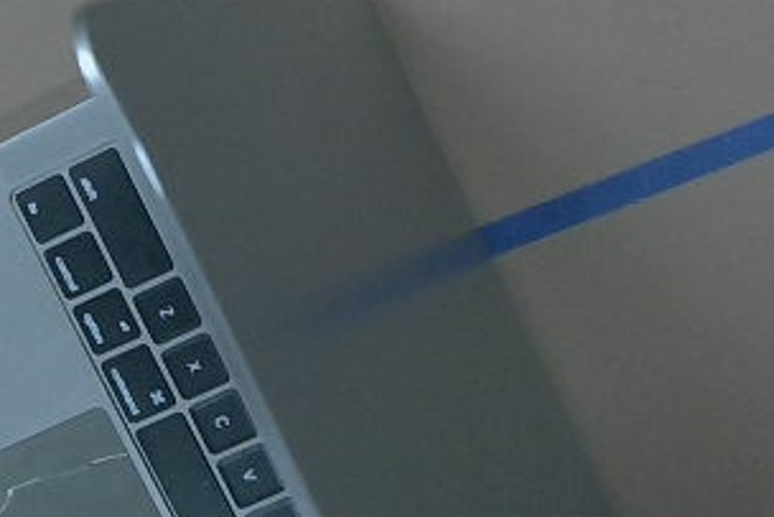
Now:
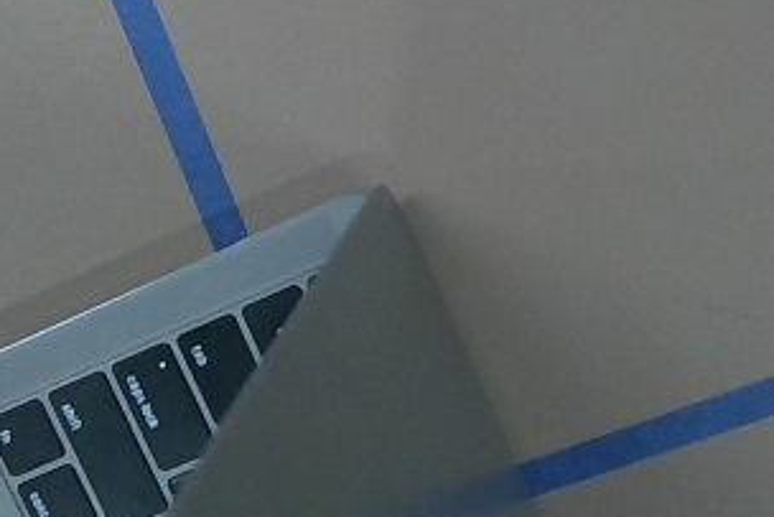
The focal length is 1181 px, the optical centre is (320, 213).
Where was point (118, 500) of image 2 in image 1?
[131, 262]
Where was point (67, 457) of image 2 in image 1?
[86, 225]
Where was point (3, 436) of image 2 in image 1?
[31, 208]
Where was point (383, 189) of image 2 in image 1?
out of view
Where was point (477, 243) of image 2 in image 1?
[438, 28]
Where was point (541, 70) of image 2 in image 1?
out of view
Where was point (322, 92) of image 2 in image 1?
out of view
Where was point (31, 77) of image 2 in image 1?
out of view
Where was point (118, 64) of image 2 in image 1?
out of view
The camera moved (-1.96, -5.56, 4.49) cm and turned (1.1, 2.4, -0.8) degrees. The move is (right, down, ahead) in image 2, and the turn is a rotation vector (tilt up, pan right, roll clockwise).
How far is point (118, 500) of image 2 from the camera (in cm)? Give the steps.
Match in image 1: (131, 262)
Lens distortion: small
Corrected for the turn = (131, 262) rotated by (-1.1, -2.4, 0.8) degrees = (79, 282)
Disparity in y = 282 - 500 = -218 px
Pixels from centre = 282 - 213 = 69 px
Depth = (focal length * move down - pixels from centre * move ahead) / disparity = (1181 * (-5.56) - 69 * 4.49) / (-218) = (-6566.36 - 309.81) / (-218) = -6876.17 / (-218) = 31.5 cm
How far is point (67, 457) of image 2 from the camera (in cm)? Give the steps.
Match in image 1: (86, 225)
Lens distortion: small
Corrected for the turn = (86, 225) rotated by (-1.1, -2.4, 0.8) degrees = (34, 244)
Disparity in y = 244 - 457 = -213 px
Pixels from centre = 244 - 213 = 31 px
Depth = (focal length * move down - pixels from centre * move ahead) / disparity = (1181 * (-5.56) - 31 * 4.49) / (-213) = (-6566.36 - 139.19) / (-213) = -6705.55 / (-213) = 31.5 cm
